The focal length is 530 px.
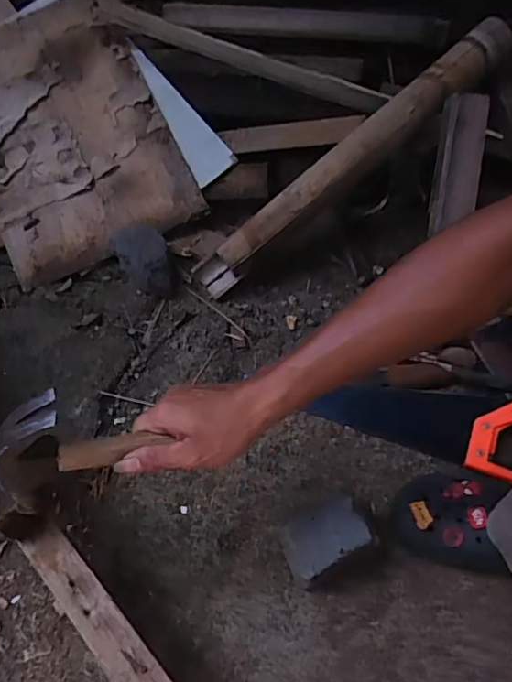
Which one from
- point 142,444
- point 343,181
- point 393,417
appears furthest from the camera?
point 343,181

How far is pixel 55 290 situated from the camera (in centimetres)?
84.3

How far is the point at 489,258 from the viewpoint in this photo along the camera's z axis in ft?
1.262

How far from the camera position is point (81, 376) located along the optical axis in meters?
0.771

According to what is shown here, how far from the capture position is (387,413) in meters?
0.730

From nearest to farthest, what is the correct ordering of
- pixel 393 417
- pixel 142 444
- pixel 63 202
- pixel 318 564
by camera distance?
pixel 142 444 → pixel 318 564 → pixel 393 417 → pixel 63 202

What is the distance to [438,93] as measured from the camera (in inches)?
31.55

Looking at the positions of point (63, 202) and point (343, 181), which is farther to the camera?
point (63, 202)

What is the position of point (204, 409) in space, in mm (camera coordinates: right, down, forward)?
(-43, 57, 440)

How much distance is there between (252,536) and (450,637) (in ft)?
0.782

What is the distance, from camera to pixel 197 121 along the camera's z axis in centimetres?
91.9

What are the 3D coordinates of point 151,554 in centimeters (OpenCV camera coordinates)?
(-12.3, 25.2, 62.1)

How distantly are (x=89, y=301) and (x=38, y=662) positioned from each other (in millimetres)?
495

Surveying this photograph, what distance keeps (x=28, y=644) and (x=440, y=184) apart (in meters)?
0.788

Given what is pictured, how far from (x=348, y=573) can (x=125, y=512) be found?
27.5 centimetres

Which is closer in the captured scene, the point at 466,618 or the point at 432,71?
the point at 466,618

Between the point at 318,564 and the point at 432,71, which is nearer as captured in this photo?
the point at 318,564

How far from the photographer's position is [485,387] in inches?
29.05

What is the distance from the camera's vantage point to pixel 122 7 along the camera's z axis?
0.876 metres

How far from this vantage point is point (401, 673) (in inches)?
22.27

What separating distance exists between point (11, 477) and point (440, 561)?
477mm

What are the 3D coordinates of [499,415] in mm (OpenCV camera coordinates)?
(314, 96, 702)

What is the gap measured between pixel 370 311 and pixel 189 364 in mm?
409
